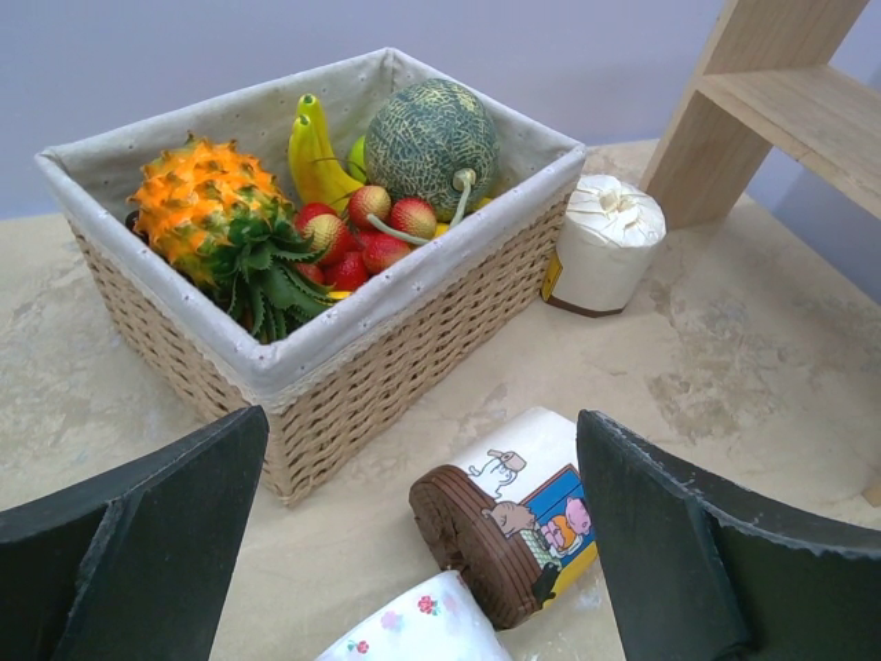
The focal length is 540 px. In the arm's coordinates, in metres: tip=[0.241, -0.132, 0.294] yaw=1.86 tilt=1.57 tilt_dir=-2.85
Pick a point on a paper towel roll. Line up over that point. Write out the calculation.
Paper towel roll: at (503, 517)
Going straight down, the gripper lands at: (391, 607)
Gap right in the image ≈ 0.063 m
Gap up in the image ≈ 0.051 m
Image right, in the arm's axes = (cos(yaw), sin(yaw)) = (cos(1.86), sin(1.86)) = (-0.285, 0.958)
Image up, in the arm's axes = (-sin(yaw), cos(yaw)) = (-0.958, -0.285)
Move = gap right × image right + gap up × image up = 0.063 × (-0.285, 0.958) + 0.051 × (-0.958, -0.285) = (-0.067, 0.046) m
Target = tip + move = (0.241, -0.132) + (-0.067, 0.046) = (0.174, -0.086) m
Length of the move = √((-0.067)² + 0.046²) = 0.081 m
Already lined up (within 0.02 m)? 0.081 ≥ 0.02, so no
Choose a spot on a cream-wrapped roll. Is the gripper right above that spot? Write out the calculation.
Cream-wrapped roll: at (613, 233)
Going straight down, the gripper lands at: (391, 607)
Gap right in the image ≈ 0.190 m
Gap up in the image ≈ 0.329 m
Image right, in the arm's axes = (cos(yaw), sin(yaw)) = (cos(1.86), sin(1.86)) = (-0.285, 0.958)
Image up, in the arm's axes = (-sin(yaw), cos(yaw)) = (-0.958, -0.285)
Move = gap right × image right + gap up × image up = 0.190 × (-0.285, 0.958) + 0.329 × (-0.958, -0.285) = (-0.369, 0.088) m
Target = tip + move = (0.241, -0.132) + (-0.369, 0.088) = (-0.128, -0.044) m
Length of the move = √((-0.369)² + 0.088²) = 0.379 m
Lined up (within 0.02 m)? 0.379 ≥ 0.02, so no
